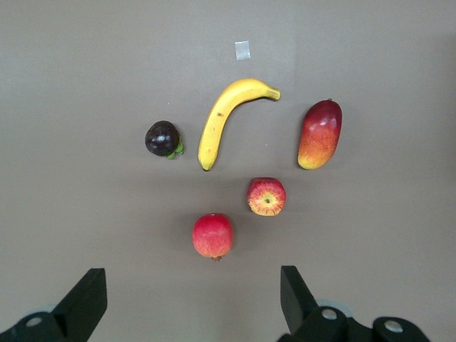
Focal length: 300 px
wrist-cam end effector alignment to the banana at (224, 115) (millimeters) = right by 28, up by 110
sideways alignment to the apple at (266, 197) (millimeters) = right by 98
forward distance from the fingertips along the gripper's axis to the apple at (266, 197) (millimeters) = 336
forward distance from the fingertips along the gripper's axis to the small pale tag at (243, 50) (millimeters) = 375
